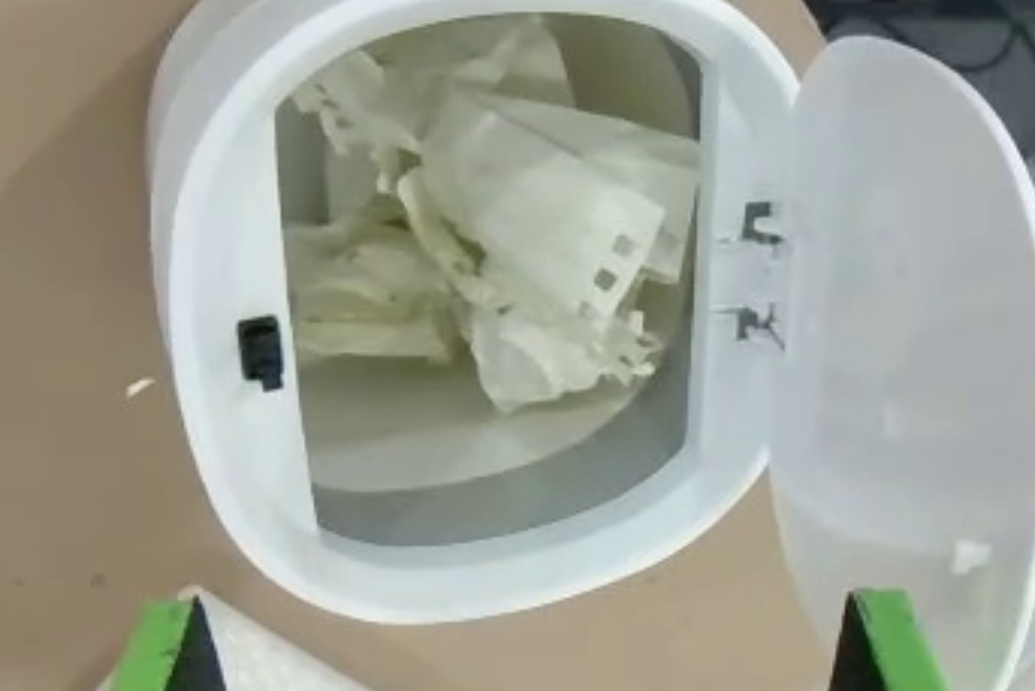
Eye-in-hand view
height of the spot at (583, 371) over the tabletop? Its height is 92 mm.
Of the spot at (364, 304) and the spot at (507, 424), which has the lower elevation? It's the spot at (364, 304).
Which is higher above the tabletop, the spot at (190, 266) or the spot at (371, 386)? The spot at (190, 266) is higher.
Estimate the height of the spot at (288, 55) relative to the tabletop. It's 133 mm up.
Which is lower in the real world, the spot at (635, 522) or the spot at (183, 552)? The spot at (183, 552) is lower.
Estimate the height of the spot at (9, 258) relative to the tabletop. Its height is 0 mm.
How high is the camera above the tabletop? The camera is at 314 mm.
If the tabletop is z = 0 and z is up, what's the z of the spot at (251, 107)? Its height is 134 mm.
